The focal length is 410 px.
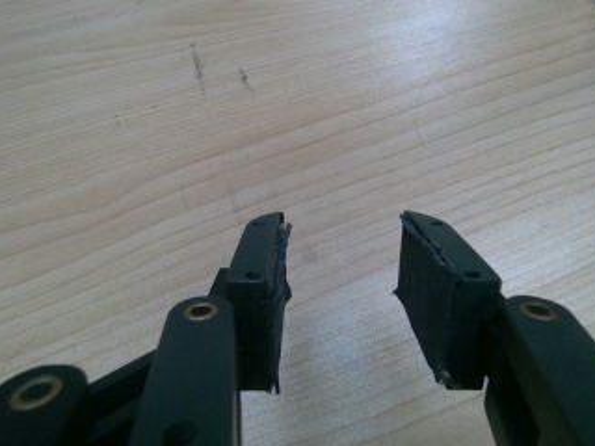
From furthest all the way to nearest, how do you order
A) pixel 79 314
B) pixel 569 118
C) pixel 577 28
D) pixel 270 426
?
pixel 577 28, pixel 569 118, pixel 79 314, pixel 270 426

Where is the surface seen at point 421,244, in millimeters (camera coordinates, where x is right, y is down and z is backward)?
(27, 5, -88)

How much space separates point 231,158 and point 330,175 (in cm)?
4.4

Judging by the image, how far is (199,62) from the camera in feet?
0.684

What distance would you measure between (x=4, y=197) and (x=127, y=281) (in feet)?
0.250

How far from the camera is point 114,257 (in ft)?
0.511

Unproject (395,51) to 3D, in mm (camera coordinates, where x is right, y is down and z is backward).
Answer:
(49, -86, -200)

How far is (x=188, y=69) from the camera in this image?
0.207 m

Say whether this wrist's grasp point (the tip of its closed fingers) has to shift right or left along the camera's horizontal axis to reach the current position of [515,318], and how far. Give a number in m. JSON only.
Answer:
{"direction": "right", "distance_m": 0.026}

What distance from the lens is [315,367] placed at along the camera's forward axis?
129mm

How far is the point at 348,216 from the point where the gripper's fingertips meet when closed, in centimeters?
4.4

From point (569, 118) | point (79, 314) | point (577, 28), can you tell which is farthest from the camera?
point (577, 28)

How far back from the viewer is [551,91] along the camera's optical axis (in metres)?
0.178

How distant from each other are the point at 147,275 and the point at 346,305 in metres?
0.074

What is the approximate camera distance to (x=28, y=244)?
0.162 m

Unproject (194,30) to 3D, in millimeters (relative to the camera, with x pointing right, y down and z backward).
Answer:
(-57, -106, -223)

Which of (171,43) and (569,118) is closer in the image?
(569,118)

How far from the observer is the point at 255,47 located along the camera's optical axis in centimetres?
21.0

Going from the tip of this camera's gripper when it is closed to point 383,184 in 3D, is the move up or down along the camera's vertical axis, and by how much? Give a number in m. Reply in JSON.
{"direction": "up", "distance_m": 0.023}

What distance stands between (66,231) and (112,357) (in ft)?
0.194

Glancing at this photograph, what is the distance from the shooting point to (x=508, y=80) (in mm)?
184

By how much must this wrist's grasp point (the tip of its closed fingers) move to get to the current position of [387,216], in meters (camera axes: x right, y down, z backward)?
(0.024, -0.010, -0.041)

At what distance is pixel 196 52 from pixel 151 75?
2.6 centimetres

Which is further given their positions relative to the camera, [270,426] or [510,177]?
[510,177]

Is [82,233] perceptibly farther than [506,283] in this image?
Yes

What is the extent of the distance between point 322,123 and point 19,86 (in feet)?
0.533

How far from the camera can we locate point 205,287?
146 mm
